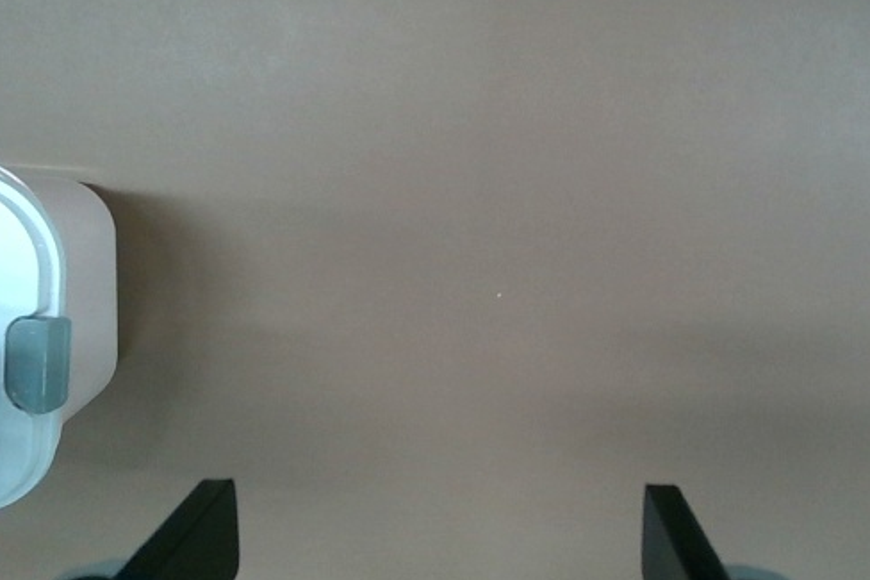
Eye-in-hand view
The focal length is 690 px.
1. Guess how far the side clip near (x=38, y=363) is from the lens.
Somewhere near 44.7 cm.
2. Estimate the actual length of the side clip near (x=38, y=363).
Estimated 6.7 cm.
